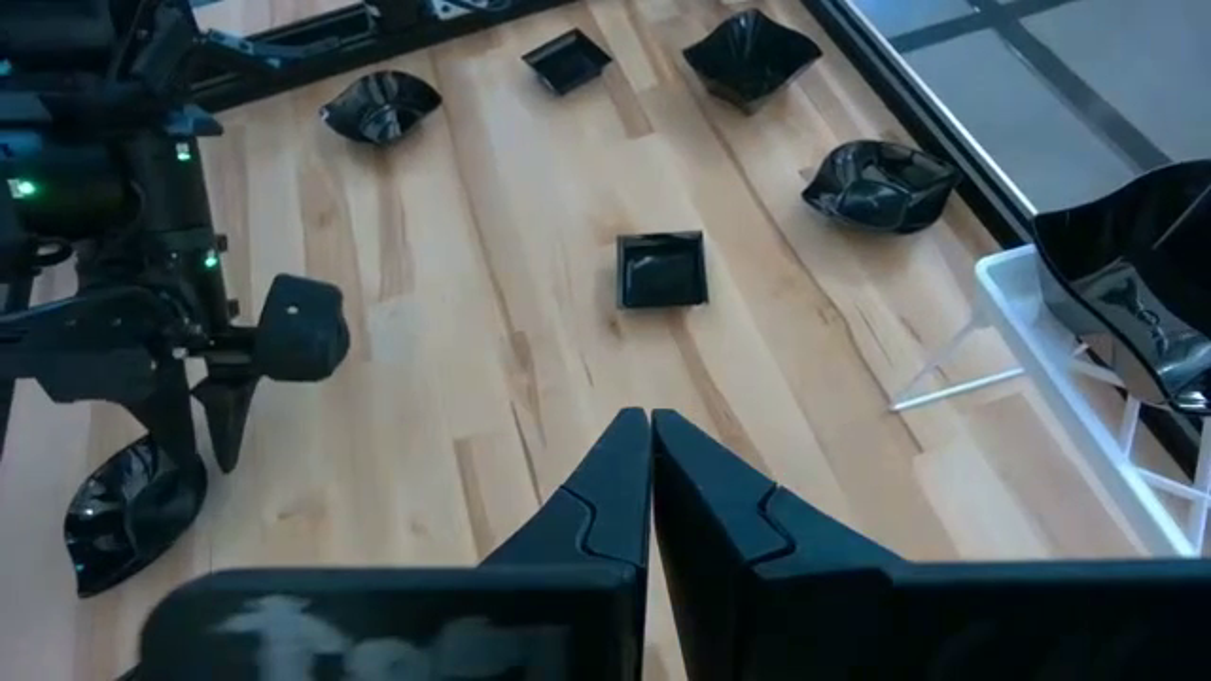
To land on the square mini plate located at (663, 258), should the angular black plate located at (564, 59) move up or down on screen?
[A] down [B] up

[A] down

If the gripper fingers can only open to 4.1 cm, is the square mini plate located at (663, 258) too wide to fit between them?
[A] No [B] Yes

[B] Yes

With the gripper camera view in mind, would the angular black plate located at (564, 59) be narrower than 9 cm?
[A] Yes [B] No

[A] Yes

